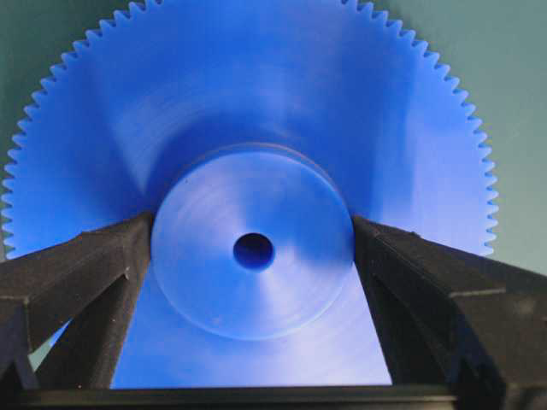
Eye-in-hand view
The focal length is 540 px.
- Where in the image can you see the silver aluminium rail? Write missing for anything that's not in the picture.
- missing
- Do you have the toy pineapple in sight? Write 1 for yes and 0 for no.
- 0
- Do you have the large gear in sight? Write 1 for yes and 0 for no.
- 1
